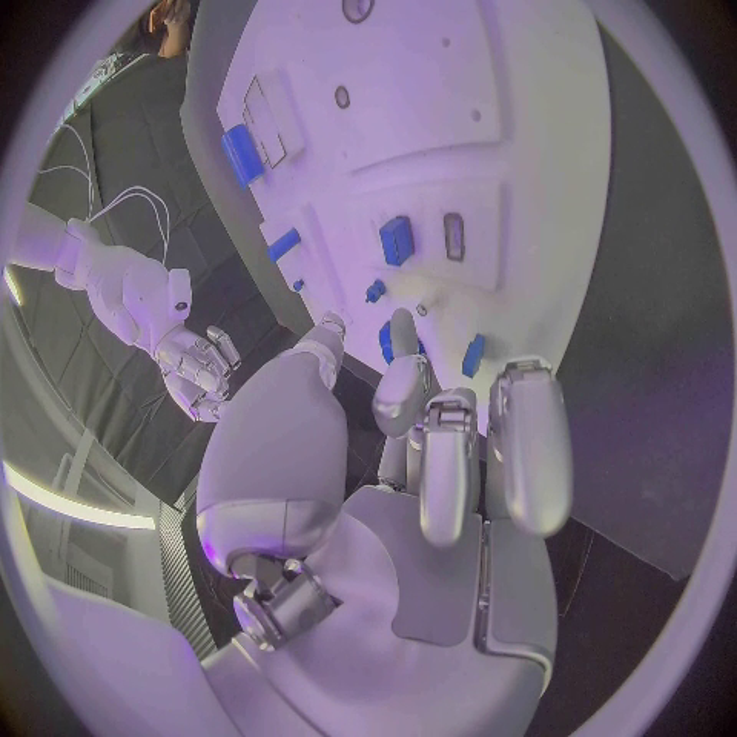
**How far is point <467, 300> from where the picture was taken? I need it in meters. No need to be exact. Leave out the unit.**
0.14

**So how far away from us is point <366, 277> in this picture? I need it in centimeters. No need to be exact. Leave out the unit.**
20

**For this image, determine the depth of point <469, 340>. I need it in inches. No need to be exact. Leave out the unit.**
6

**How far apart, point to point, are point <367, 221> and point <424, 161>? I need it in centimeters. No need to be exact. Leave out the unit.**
6

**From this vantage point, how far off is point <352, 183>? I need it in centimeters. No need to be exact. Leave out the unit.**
13

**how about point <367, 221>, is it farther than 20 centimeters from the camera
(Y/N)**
N

